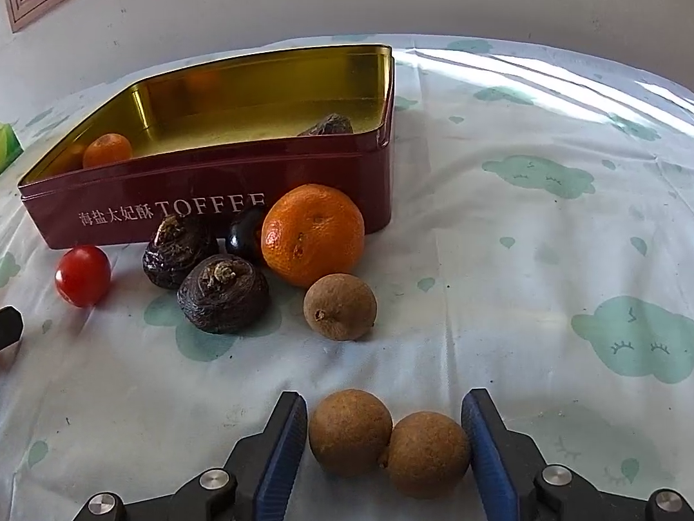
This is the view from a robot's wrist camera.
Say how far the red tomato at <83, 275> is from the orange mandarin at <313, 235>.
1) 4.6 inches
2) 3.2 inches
1
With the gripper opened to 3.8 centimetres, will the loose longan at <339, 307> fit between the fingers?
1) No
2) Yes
2
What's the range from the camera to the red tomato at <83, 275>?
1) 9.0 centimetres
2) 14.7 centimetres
2
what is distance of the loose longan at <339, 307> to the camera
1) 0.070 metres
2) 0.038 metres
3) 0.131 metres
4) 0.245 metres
3
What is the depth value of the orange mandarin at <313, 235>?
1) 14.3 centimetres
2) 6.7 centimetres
1
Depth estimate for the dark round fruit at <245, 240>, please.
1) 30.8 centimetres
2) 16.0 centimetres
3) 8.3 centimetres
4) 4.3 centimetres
2
